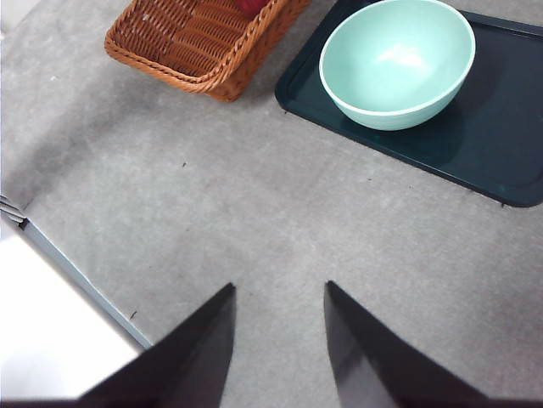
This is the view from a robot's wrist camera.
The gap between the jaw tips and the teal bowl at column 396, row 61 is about 31.3 cm.
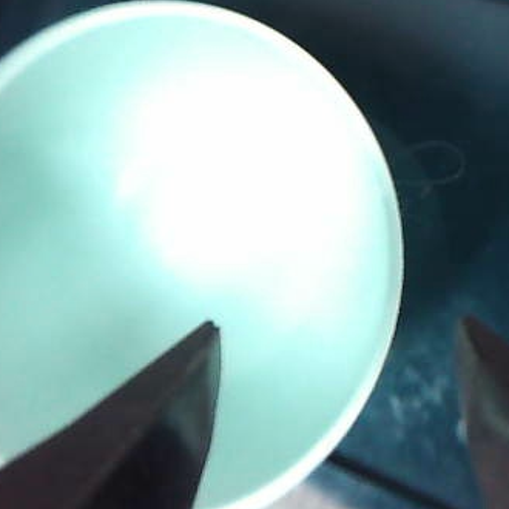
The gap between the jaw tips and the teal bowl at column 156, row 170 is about 11.1 cm.
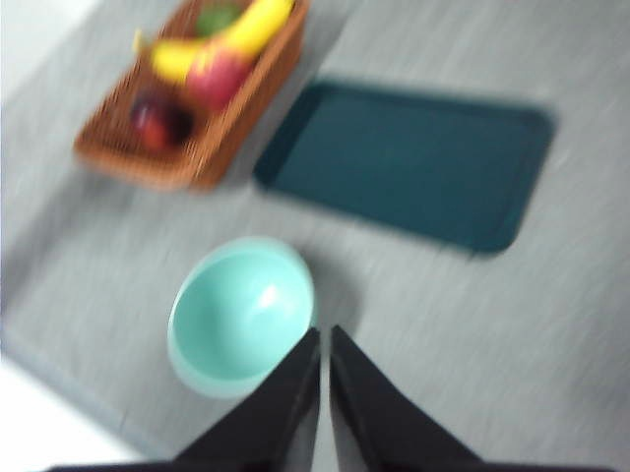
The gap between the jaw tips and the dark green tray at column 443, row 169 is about 31.7 cm.
